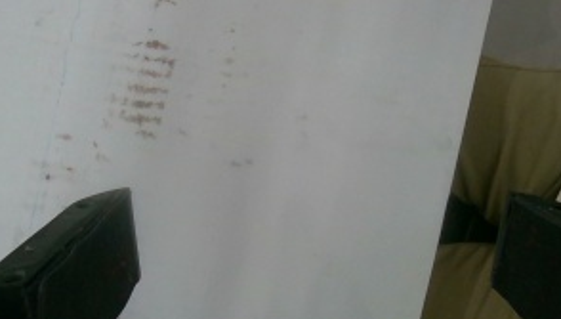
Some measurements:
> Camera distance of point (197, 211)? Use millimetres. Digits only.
304
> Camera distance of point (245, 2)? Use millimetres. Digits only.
316
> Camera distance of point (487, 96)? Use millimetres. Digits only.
441
